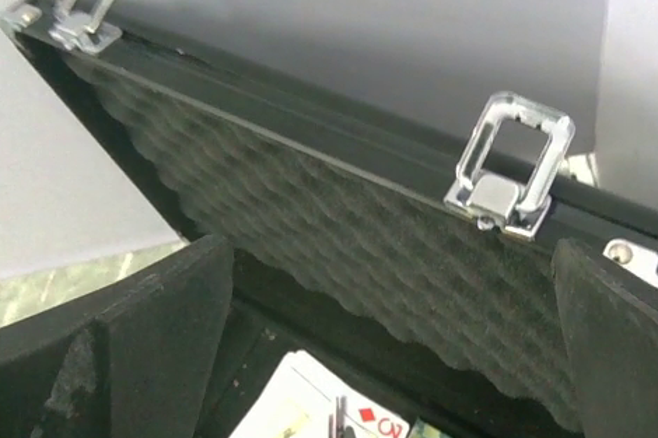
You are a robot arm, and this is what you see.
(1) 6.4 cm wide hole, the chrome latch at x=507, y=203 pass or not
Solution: Yep.
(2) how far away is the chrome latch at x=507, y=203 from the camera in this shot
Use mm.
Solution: 170
